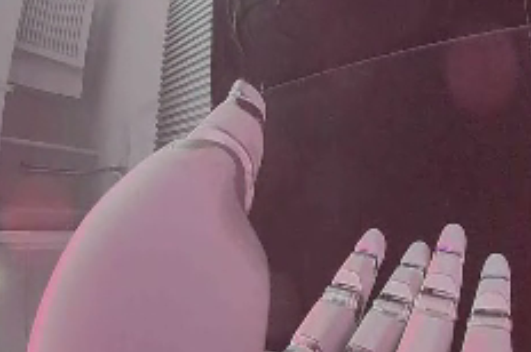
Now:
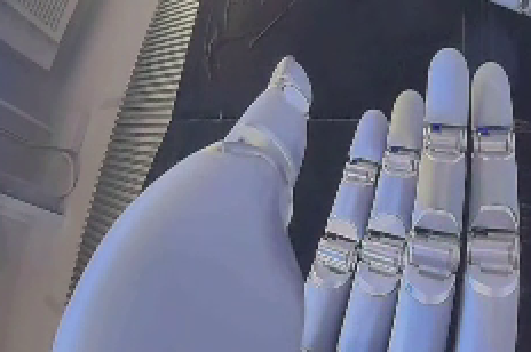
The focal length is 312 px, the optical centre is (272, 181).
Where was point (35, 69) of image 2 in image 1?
[67, 101]
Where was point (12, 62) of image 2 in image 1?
[42, 104]
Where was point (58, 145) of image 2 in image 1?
[106, 165]
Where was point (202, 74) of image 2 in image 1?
[234, 47]
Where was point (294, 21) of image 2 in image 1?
out of view
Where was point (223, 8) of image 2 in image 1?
out of view
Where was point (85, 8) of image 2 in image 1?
[100, 23]
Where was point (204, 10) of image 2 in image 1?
out of view
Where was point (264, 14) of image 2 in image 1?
out of view
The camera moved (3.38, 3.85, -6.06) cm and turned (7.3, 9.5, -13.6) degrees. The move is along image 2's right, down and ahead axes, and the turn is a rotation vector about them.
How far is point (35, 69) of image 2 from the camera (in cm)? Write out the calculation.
In image 1: (67, 101)
Lens distortion: too large to triangulate
Depth ≈ 164.1 cm
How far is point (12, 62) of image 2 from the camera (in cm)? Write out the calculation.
In image 1: (42, 104)
Lens distortion: too large to triangulate
Depth ≈ 151.4 cm
